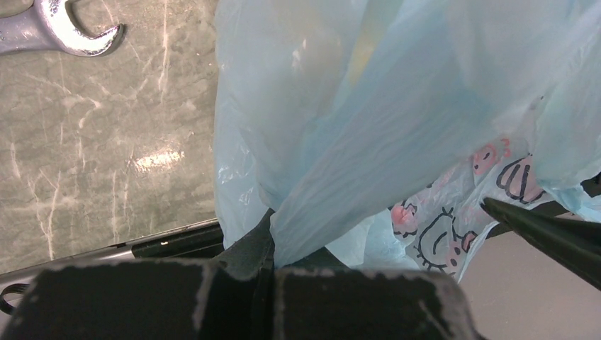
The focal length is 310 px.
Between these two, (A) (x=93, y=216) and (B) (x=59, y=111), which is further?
(A) (x=93, y=216)

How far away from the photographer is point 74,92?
0.212 meters

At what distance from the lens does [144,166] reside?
246 mm

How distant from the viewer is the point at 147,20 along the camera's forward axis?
20.5 cm

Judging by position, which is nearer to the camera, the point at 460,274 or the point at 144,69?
the point at 144,69

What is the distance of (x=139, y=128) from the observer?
0.233m

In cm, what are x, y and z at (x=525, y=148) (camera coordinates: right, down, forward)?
(17.2, -1.8, 23.0)

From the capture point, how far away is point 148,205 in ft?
0.855

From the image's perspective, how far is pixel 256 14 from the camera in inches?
8.29

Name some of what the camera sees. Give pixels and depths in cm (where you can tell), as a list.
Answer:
- film (368,135)
- steel wrench (61,32): 19.3 cm

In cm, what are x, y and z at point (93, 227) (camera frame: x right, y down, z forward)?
(-17.5, 4.7, 25.6)

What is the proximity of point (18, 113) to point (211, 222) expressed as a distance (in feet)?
0.525

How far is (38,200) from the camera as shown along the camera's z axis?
0.236 m

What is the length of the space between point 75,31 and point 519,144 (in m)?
0.323

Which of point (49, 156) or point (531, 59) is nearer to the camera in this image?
point (531, 59)

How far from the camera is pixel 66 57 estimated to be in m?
0.203

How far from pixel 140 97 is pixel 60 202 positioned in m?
0.109

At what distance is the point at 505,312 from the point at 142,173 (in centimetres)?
54.3
